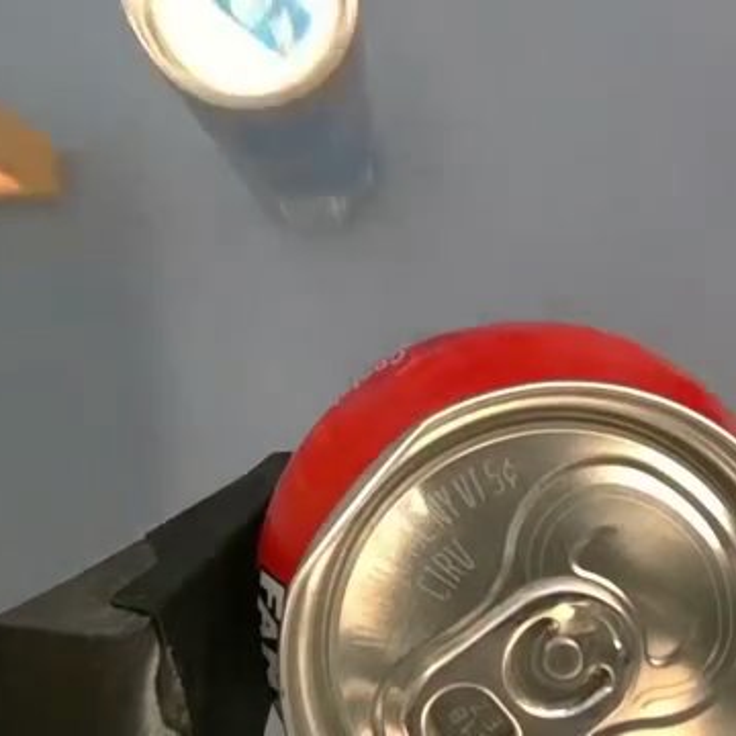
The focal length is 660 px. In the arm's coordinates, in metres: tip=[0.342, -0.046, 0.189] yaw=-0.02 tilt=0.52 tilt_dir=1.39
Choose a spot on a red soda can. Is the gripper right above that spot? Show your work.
Red soda can: at (557, 573)
Where the gripper would land: (511, 490)
Error right in the image: about -0.002 m
Error up in the image: about -0.008 m
Image right, in the arm's axes = (cos(yaw), sin(yaw)) = (cos(-0.02), sin(-0.02)) = (1.000, -0.020)
Image up, in the arm's axes = (-sin(yaw), cos(yaw)) = (0.020, 1.000)
Move = error right * image right + error up * image up = -0.002 * (1.000, -0.020) + (-0.008) * (0.020, 1.000) = (-0.002, -0.008) m
Goal = tip + move = (0.342, -0.046) + (-0.002, -0.008) = (0.340, -0.054) m
Length of the move = sqrt((-0.002)^2 + (-0.008)^2) = 0.008 m
Lined up (within 0.02 m)? 0.008 < 0.02, so yes
